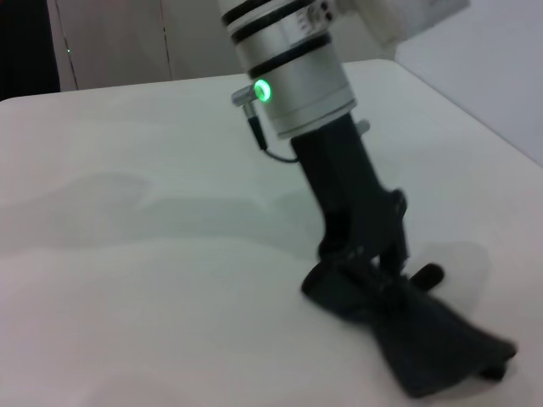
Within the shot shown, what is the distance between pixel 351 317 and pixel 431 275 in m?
0.10

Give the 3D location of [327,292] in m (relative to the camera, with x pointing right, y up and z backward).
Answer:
(0.033, -0.059, -0.343)

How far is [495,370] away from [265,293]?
172 millimetres

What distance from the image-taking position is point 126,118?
64.5 centimetres

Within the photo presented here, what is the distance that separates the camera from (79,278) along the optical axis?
1.373 ft

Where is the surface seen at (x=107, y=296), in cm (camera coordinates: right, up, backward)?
(-13.2, -7.1, -40.3)

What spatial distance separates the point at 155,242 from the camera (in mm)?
456

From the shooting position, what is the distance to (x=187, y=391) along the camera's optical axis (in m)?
0.34

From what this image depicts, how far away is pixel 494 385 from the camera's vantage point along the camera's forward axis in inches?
13.68

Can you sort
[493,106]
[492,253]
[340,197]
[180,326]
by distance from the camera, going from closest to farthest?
[340,197], [180,326], [492,253], [493,106]

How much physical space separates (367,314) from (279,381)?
0.244 feet

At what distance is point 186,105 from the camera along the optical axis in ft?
2.22

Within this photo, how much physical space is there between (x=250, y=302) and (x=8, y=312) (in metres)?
0.18

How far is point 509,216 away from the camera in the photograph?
0.50 metres

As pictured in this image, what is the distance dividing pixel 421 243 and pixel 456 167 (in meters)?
0.15

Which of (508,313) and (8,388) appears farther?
(508,313)

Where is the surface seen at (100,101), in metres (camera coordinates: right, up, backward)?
(-0.232, 0.136, -0.681)

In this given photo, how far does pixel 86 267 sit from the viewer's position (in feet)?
1.41

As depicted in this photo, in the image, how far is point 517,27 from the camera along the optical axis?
1.857 feet

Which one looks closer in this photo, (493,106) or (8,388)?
(8,388)

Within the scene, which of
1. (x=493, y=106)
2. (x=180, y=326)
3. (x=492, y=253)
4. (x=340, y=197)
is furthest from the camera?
(x=493, y=106)

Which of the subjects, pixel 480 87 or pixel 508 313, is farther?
pixel 480 87

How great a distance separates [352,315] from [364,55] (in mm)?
899
